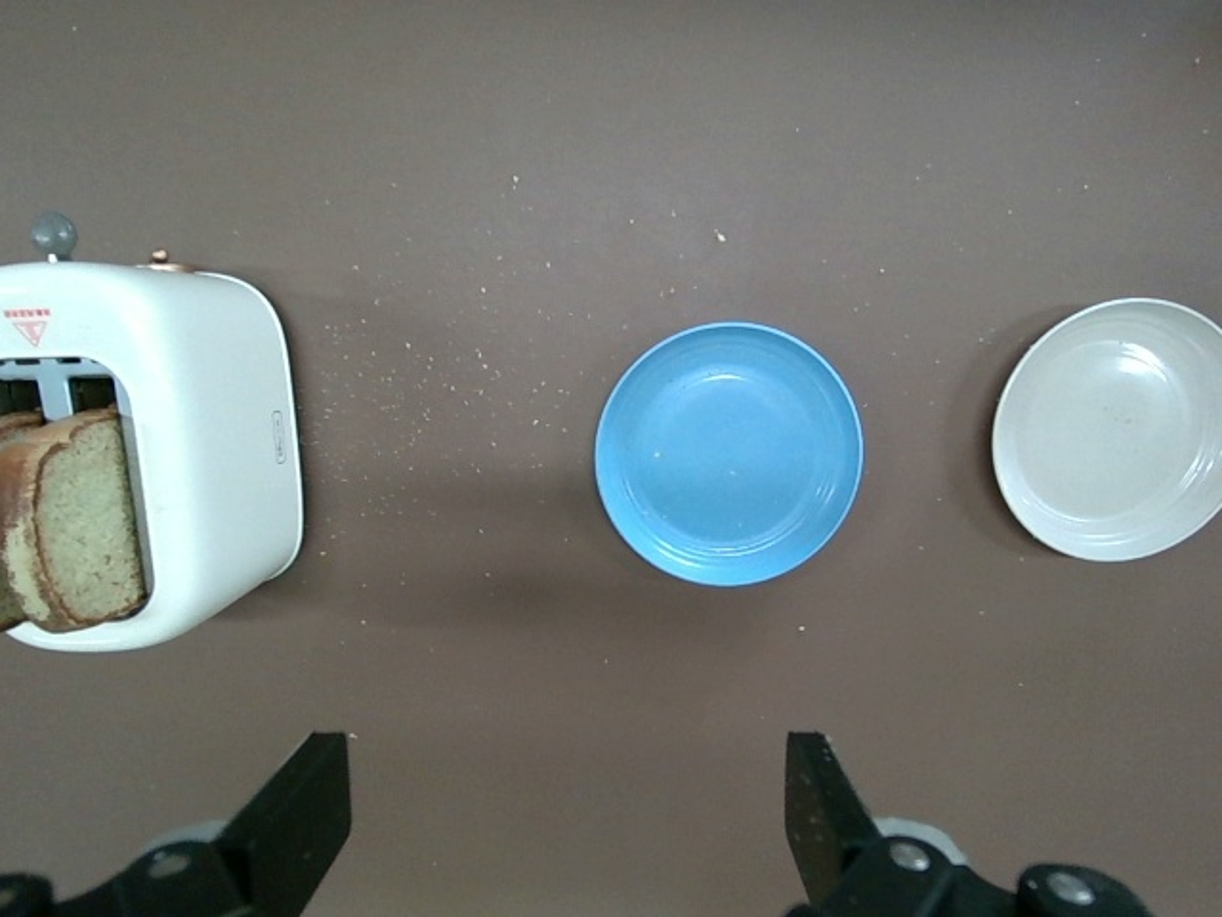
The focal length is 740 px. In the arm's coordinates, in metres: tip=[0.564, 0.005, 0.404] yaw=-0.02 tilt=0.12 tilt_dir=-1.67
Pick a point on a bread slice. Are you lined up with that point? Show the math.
Bread slice: at (69, 543)
Where the gripper would land: (608, 440)
Error right in the picture ≈ -0.265 m
Error up in the picture ≈ -0.013 m
Picture right, in the arm's axes = (cos(yaw), sin(yaw)) = (cos(-0.02), sin(-0.02)) = (1.000, -0.020)
Picture up, in the arm's axes = (-sin(yaw), cos(yaw)) = (0.020, 1.000)
Move = error right × picture right + error up × picture up = -0.265 × (1.000, -0.020) + (-0.013) × (0.020, 1.000) = (-0.265, -0.008) m
Goal = tip + move = (0.564, 0.005) + (-0.265, -0.008) = (0.299, -0.003) m
Length of the move = √((-0.265)² + (-0.008)²) = 0.265 m
Lined up (within 0.02 m)? 0.265 ≥ 0.02, so no
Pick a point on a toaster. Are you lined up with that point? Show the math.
Toaster: at (180, 344)
Where the gripper would land: (608, 440)
Error right in the picture ≈ -0.237 m
Error up in the picture ≈ 0.081 m
Picture right, in the arm's axes = (cos(yaw), sin(yaw)) = (cos(-0.02), sin(-0.02)) = (1.000, -0.020)
Picture up, in the arm's axes = (-sin(yaw), cos(yaw)) = (0.020, 1.000)
Move = error right × picture right + error up × picture up = -0.237 × (1.000, -0.020) + 0.081 × (0.020, 1.000) = (-0.235, 0.086) m
Goal = tip + move = (0.564, 0.005) + (-0.235, 0.086) = (0.329, 0.091) m
Length of the move = √((-0.235)² + 0.086²) = 0.250 m
Lined up (within 0.02 m)? 0.250 ≥ 0.02, so no
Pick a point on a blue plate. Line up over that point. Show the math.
Blue plate: at (728, 447)
Where the gripper would land: (608, 440)
Error right in the picture ≈ 0.091 m
Error up in the picture ≈ -0.010 m
Picture right, in the arm's axes = (cos(yaw), sin(yaw)) = (cos(-0.02), sin(-0.02)) = (1.000, -0.020)
Picture up, in the arm's axes = (-sin(yaw), cos(yaw)) = (0.020, 1.000)
Move = error right × picture right + error up × picture up = 0.091 × (1.000, -0.020) + (-0.010) × (0.020, 1.000) = (0.091, -0.012) m
Goal = tip + move = (0.564, 0.005) + (0.091, -0.012) = (0.655, -0.007) m
Length of the move = √(0.091² + (-0.012)²) = 0.092 m
Lined up already (within 0.02 m)? 0.092 ≥ 0.02, so no
